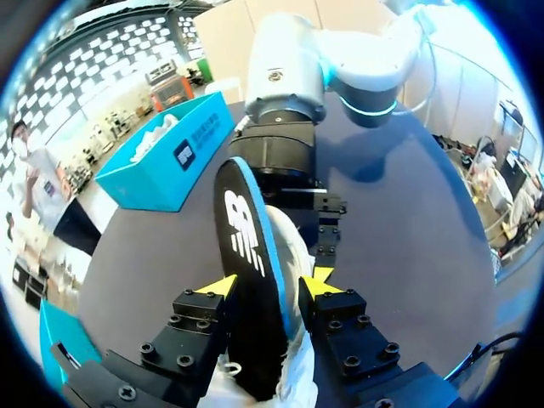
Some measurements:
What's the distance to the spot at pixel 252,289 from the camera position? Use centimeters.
Around 10.4 centimeters.
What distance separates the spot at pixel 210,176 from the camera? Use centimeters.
Around 39.8 centimeters.
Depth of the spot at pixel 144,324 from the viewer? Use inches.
Around 7.9 inches.
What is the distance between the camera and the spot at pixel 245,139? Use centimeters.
Around 13.0 centimeters.
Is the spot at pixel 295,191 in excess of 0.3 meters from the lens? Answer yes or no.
No.
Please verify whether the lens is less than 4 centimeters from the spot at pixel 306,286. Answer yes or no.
No.
